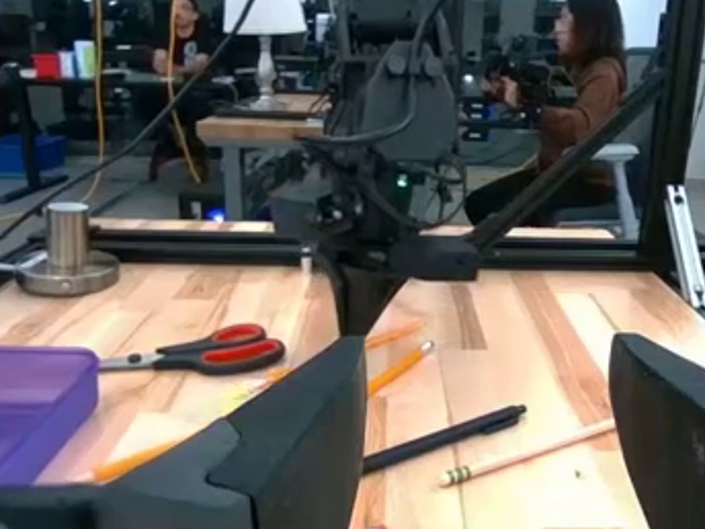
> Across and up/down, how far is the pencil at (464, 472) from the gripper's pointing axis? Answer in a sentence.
The in-plane displacement from the gripper axis to the pencil at (464, 472) amounts to 0.7 cm right and 21.6 cm down.
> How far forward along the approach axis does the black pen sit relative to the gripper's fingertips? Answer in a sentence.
The fingertips would come level with the black pen after a forward move of 30.5 cm.
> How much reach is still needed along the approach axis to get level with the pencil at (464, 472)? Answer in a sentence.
To be level with the pencil at (464, 472), the gripper must still advance 24.6 cm.
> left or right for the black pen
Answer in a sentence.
To bring the tool in line with the black pen, nudge it right.
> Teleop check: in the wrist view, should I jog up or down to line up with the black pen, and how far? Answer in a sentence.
In the end effector frame, the vertical misalignment between the approach axis and the black pen is 21.7 cm down.
